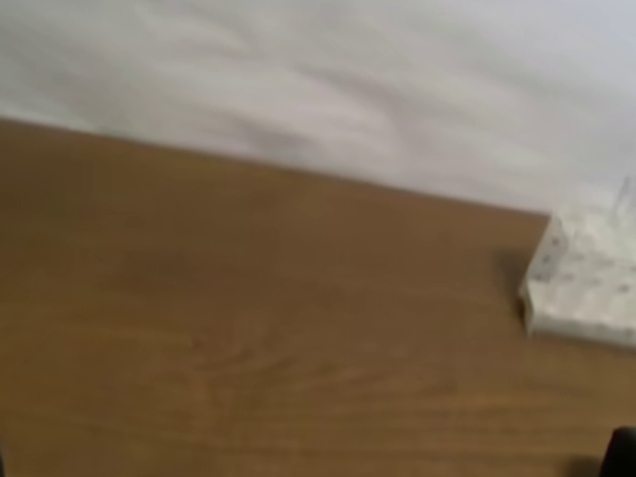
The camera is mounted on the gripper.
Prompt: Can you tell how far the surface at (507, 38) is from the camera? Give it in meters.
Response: 0.554

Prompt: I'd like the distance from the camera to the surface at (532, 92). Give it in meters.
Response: 0.582

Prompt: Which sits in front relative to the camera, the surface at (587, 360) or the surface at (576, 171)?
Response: surface at (587, 360)

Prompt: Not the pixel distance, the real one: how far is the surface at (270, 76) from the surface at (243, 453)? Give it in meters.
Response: 0.363

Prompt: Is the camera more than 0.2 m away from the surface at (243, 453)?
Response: Yes.

